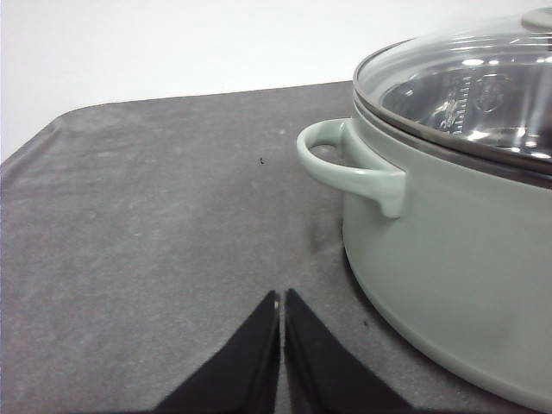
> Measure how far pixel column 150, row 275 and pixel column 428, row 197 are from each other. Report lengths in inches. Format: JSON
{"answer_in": 9.4}
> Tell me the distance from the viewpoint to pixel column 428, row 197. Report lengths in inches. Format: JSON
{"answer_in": 6.5}
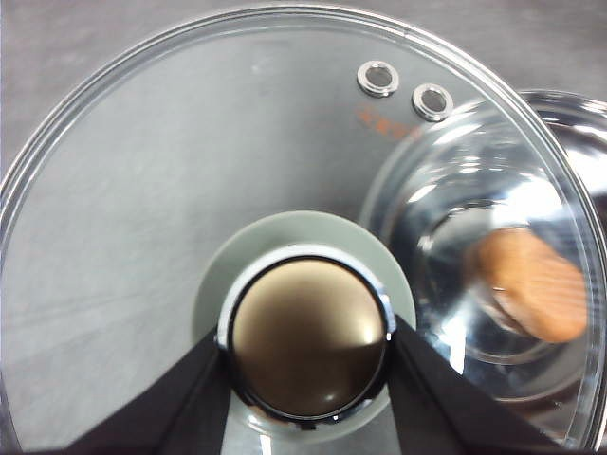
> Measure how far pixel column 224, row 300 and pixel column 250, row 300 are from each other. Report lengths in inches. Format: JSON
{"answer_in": 0.6}
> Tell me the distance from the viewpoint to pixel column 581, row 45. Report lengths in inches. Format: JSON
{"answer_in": 17.9}
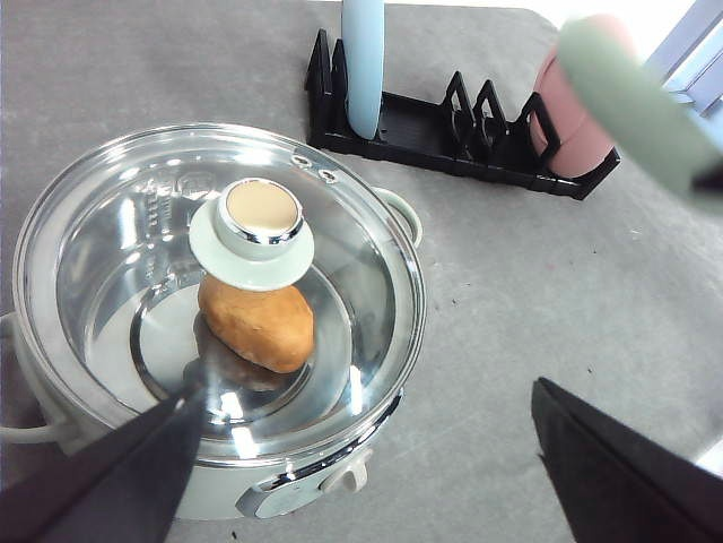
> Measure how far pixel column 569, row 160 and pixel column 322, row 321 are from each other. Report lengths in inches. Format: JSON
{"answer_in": 16.8}
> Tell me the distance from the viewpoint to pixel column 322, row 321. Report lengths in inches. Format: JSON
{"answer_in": 17.1}
